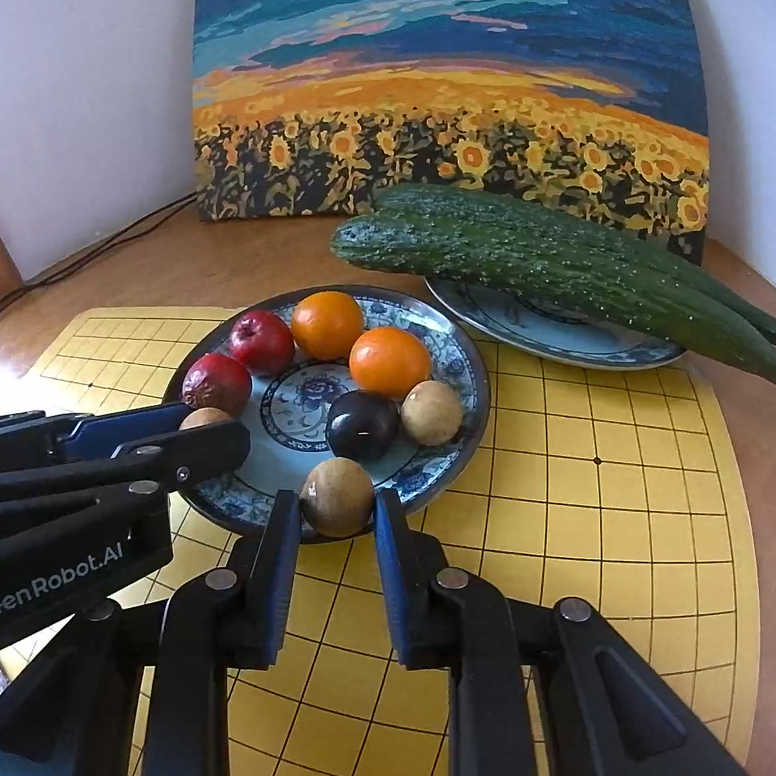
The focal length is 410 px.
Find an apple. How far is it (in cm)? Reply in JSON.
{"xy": [259, 342], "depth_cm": 18.3}
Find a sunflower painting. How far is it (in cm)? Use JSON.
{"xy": [535, 77], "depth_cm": 22.1}
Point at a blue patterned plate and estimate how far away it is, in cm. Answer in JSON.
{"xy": [564, 336], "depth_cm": 19.0}
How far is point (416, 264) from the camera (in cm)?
20.0
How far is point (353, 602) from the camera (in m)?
0.13
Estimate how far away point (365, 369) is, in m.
0.16
